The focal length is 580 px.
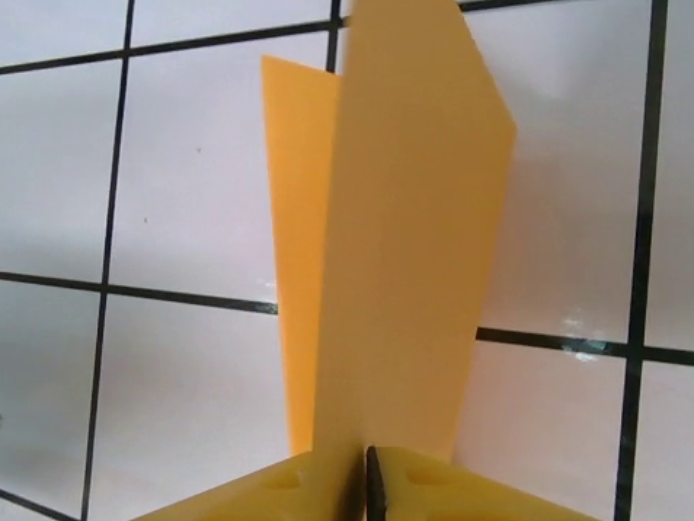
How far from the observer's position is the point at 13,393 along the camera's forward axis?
262 mm

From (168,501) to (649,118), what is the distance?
0.21m

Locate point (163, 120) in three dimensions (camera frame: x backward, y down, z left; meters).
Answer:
(-0.231, -0.057, 0.074)

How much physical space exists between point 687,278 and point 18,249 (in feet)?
0.89

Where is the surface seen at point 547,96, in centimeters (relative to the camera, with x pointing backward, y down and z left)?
(-16.7, -4.7, -5.8)

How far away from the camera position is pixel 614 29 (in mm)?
160

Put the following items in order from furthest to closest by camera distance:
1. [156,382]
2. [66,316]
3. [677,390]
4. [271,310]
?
[66,316]
[156,382]
[271,310]
[677,390]

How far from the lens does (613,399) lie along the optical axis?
154 millimetres

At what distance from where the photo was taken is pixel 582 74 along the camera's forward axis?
0.16 meters

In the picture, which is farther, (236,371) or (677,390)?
(236,371)

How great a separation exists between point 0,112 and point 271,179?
0.543 feet

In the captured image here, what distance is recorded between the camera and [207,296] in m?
0.22

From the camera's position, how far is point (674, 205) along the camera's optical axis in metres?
0.15

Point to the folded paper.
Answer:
[400, 232]

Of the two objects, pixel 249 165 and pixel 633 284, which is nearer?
pixel 633 284

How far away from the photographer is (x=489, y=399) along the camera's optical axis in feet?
0.55

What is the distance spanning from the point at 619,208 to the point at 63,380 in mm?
228

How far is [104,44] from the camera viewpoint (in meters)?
0.25
